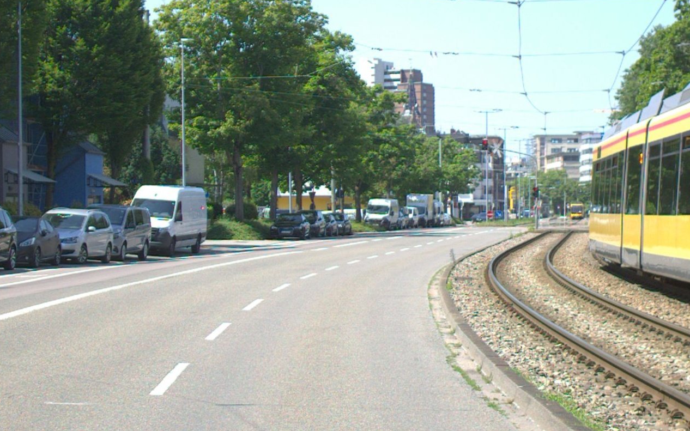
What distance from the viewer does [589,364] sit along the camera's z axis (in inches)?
711

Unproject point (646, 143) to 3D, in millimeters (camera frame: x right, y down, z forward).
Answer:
(5879, -1397, 36444)

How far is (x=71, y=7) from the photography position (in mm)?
72315

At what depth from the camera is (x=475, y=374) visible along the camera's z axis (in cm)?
1738

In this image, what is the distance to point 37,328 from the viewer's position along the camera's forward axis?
22191 mm

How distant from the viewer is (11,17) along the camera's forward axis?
6536 centimetres

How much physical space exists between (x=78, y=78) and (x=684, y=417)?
200 ft

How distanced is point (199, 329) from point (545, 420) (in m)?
9.10

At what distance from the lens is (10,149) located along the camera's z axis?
6879 cm

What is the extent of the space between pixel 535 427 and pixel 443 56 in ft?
133

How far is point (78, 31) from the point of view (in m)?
72.0

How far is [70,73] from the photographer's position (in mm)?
72194

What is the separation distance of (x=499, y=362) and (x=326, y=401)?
325 centimetres

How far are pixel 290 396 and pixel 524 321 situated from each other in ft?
33.9

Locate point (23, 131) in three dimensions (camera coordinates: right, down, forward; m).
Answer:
(-12.04, -3.12, 69.82)

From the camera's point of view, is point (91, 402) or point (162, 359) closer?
point (91, 402)

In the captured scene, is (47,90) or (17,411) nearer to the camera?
(17,411)

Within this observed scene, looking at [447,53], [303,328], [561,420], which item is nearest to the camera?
[561,420]

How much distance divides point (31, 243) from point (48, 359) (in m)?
33.5

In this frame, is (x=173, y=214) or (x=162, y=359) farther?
(x=173, y=214)

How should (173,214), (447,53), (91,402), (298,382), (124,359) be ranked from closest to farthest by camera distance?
(91,402)
(298,382)
(124,359)
(447,53)
(173,214)

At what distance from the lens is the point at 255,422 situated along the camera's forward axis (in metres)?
13.2

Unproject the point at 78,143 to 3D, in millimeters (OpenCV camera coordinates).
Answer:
(-10760, -2881, 75334)
